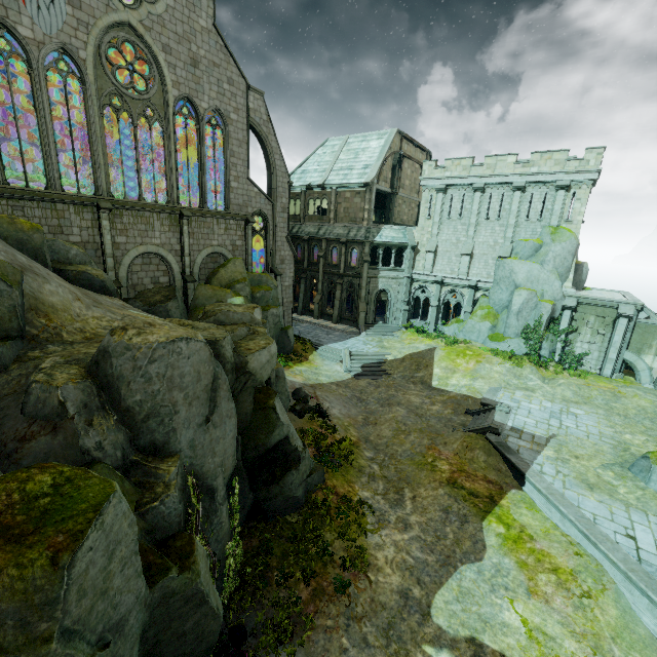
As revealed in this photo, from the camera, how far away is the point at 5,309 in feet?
31.6

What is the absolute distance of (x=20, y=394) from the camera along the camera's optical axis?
7676mm

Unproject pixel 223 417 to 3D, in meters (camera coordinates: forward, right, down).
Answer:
(9.55, -3.06, 2.58)

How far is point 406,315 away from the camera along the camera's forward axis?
1379 inches

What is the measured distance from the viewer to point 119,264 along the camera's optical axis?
19984mm

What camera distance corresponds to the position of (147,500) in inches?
275

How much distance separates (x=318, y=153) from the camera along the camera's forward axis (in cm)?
3900

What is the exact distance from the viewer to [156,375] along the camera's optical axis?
7609mm

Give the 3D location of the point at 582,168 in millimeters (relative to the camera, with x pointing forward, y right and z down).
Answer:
(25062, 19384, -12179)

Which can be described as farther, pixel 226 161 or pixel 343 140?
pixel 343 140

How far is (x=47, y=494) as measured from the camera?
4.93m

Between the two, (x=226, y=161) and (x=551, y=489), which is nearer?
(x=551, y=489)

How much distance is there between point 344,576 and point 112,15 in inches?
1116

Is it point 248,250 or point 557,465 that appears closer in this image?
point 557,465

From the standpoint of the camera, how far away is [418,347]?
28703mm

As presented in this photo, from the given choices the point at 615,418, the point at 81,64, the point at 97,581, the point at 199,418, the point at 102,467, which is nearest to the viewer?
the point at 97,581

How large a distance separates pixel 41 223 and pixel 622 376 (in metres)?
40.0

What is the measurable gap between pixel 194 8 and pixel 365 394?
90.1ft

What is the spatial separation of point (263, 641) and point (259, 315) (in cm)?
1116

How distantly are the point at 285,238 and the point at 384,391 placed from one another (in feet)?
56.0

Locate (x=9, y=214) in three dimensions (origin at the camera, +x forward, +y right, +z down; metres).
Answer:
(15.77, -15.31, -5.50)

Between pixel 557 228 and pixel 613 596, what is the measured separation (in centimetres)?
2510

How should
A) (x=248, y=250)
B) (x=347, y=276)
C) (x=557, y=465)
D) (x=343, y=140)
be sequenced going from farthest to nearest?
(x=343, y=140) → (x=347, y=276) → (x=248, y=250) → (x=557, y=465)
